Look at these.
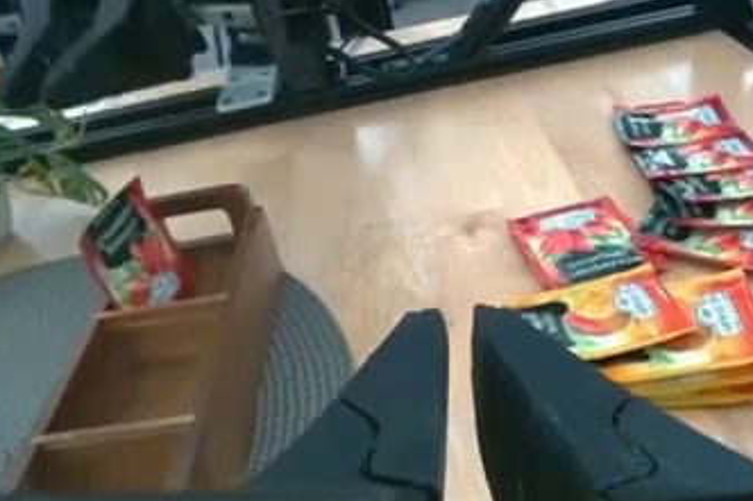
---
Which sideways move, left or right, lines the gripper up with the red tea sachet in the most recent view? left
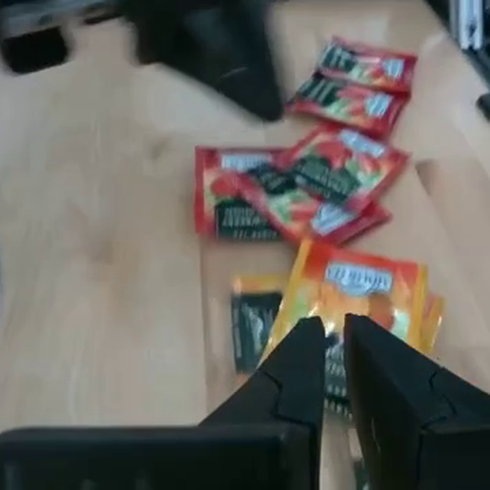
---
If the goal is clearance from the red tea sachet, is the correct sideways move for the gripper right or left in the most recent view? left
